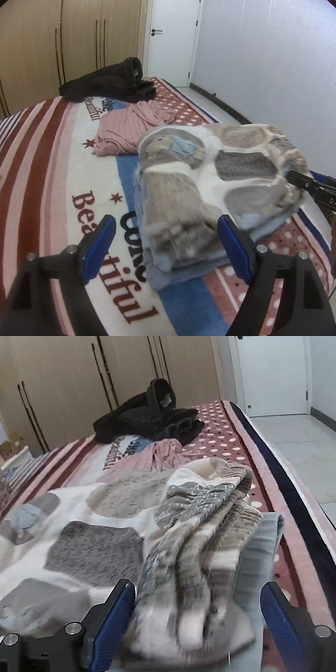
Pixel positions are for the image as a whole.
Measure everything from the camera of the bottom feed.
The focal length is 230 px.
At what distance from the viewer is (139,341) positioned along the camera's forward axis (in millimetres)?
1443

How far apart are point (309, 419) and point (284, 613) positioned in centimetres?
262.7

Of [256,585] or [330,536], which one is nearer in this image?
[256,585]

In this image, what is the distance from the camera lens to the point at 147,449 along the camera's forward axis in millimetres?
573

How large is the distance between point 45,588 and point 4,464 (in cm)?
194.9

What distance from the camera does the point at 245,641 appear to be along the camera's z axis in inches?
3.98

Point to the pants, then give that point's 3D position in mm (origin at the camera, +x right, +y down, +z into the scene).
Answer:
(197, 555), at (14, 25, 110)

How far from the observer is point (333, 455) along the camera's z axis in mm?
1373

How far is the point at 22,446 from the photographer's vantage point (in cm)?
173.4

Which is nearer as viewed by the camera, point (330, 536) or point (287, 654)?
point (287, 654)

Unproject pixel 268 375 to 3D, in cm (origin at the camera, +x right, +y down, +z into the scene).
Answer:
(99.9, -138.2, 198.4)

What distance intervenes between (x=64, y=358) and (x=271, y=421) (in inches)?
80.97

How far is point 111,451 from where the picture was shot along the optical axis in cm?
81.3

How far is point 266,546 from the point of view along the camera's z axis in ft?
0.525

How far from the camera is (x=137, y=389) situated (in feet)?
5.547

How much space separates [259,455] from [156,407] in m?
0.361

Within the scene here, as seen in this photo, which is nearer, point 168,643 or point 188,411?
point 168,643

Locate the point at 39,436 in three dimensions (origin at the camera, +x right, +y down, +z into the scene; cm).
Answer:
(-126.4, -67.8, 193.1)
